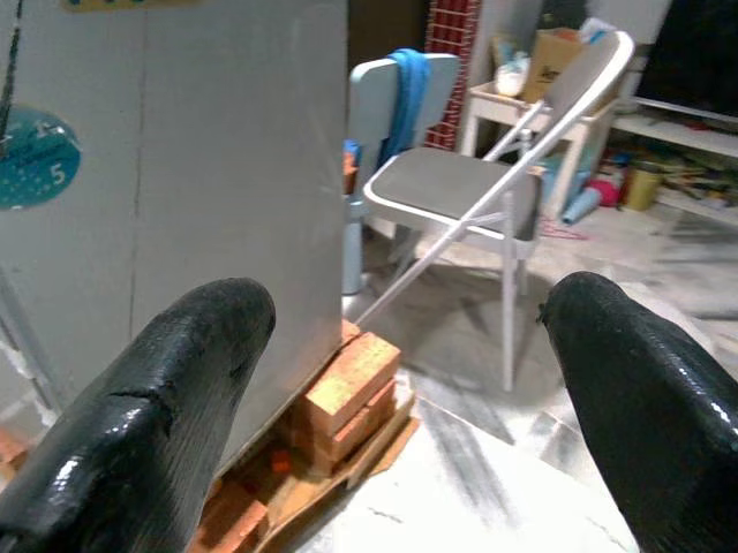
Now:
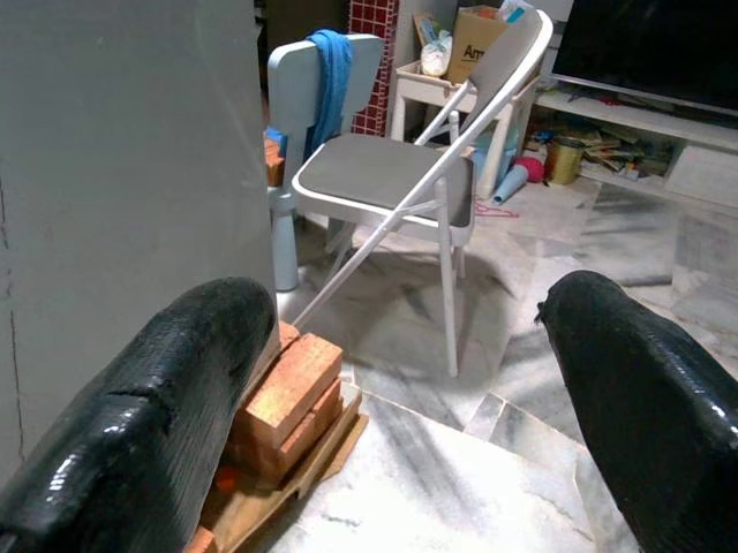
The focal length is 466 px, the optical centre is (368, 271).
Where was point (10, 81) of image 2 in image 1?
[155, 85]
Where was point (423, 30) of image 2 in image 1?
[500, 51]
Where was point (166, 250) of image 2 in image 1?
[253, 237]
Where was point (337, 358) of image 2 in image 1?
[395, 358]
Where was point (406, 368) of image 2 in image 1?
[460, 378]
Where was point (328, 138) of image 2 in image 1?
[400, 151]
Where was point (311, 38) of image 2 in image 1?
[392, 56]
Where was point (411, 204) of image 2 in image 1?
[477, 215]
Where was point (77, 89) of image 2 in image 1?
[200, 93]
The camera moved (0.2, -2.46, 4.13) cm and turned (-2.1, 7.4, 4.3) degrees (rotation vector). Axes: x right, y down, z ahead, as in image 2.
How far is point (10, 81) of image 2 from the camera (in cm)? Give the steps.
In image 1: (155, 85)
Lens distortion: small
Corrected for the turn = (155, 85) rotated by (2.1, -7.4, -4.3) degrees = (57, 71)
Shift in x = 57 - 10 = 47 px
Pixels from centre = 57 - 368 = -311 px
Depth = (focal length * move right - pixels from centre * move ahead) / shift = (466 * 0.2 - (-311) * 4.13) / 47 = (93.2 - (-1284.43)) / 47 = 1377.63 / 47 = 29.3 cm
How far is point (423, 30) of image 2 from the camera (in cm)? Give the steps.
In image 1: (500, 51)
Lens distortion: small
Corrected for the turn = (500, 51) rotated by (2.1, -7.4, -4.3) degrees = (422, 29)
Shift in x = 422 - 423 = -1 px, too small to triangulate
Depth by eye: about 178.9 cm
